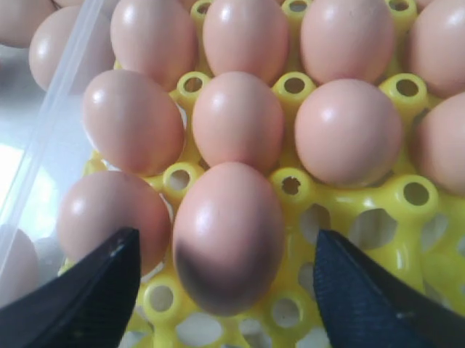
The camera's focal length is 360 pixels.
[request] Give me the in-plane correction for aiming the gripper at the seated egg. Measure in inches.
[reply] left by 0.0 in, then up by 0.4 in
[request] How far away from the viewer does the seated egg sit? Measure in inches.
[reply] 4.5 in
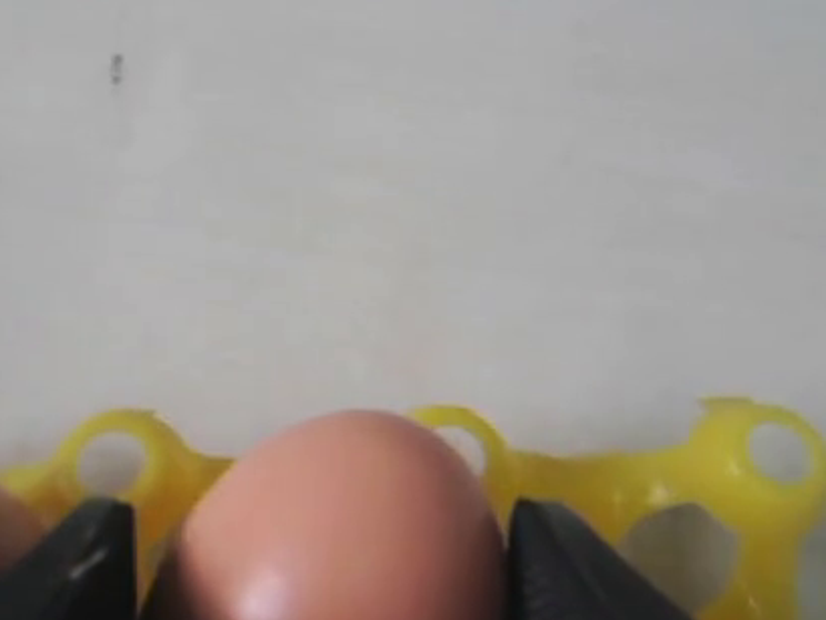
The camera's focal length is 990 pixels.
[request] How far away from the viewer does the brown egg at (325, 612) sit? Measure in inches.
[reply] 3.8 in
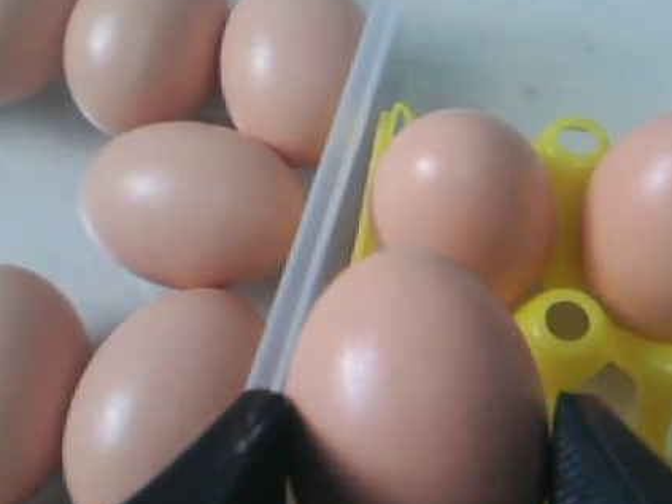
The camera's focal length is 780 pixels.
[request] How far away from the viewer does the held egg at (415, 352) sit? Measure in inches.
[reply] 4.2 in
